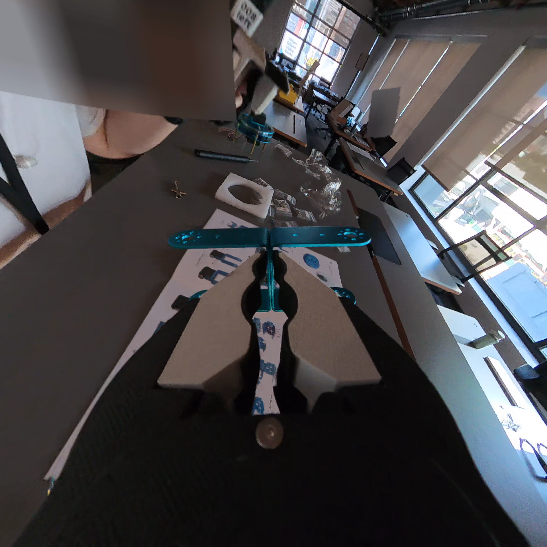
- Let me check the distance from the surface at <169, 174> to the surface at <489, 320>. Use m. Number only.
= 3.687
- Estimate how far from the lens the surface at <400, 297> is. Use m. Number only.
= 0.533
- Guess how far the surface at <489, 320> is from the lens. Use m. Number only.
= 2.750
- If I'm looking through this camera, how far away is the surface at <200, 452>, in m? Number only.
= 0.047
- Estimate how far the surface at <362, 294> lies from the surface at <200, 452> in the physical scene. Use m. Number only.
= 0.476
